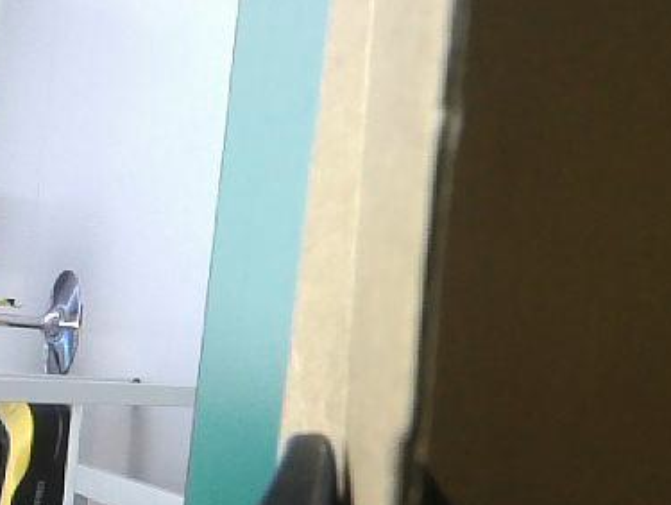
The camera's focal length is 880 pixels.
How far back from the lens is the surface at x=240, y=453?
502 millimeters.
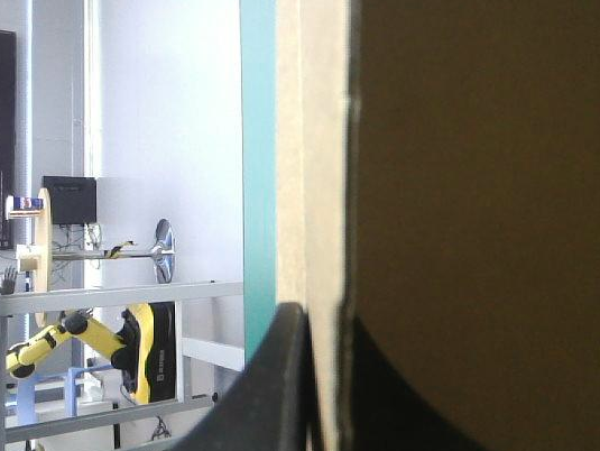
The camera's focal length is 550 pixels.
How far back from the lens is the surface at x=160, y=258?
3403 millimeters.
